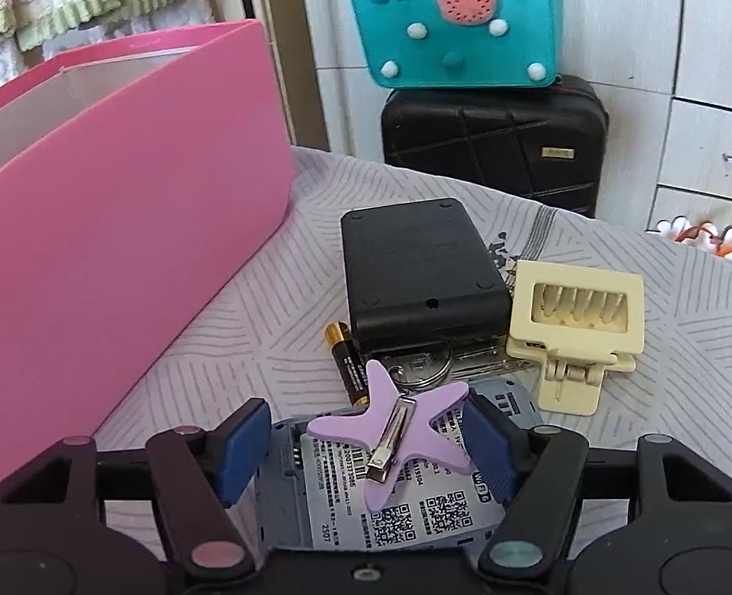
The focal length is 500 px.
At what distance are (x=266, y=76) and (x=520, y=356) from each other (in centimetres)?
17.7

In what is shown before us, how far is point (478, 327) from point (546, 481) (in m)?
0.11

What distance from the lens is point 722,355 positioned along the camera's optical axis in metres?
0.18

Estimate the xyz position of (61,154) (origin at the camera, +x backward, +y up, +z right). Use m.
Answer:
(-0.145, 0.049, -0.104)

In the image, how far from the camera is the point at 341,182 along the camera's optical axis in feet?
0.98

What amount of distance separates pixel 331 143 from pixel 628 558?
1128mm

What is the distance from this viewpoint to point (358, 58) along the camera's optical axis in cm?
93.6

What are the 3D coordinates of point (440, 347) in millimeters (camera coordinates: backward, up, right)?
(-194, -19, 29)

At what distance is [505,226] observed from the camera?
10.02 inches

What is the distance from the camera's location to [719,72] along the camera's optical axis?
0.68 m

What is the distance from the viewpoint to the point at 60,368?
0.17 metres

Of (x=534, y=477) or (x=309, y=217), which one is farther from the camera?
(x=309, y=217)

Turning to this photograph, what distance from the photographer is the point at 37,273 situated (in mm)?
147

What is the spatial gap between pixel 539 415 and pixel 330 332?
0.09 m

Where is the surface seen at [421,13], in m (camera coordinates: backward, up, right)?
(-0.660, 0.419, 0.082)

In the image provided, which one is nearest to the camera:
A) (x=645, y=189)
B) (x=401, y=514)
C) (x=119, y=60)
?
(x=401, y=514)

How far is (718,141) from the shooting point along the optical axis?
76.4cm

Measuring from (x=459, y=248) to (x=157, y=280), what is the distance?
130 mm

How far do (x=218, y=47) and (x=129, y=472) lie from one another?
183 millimetres

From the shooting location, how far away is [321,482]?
0.16 metres

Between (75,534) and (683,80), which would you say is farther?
(683,80)

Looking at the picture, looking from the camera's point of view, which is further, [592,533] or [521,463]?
[592,533]

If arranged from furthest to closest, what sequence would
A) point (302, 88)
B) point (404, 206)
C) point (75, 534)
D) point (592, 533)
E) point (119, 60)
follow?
1. point (302, 88)
2. point (119, 60)
3. point (404, 206)
4. point (592, 533)
5. point (75, 534)
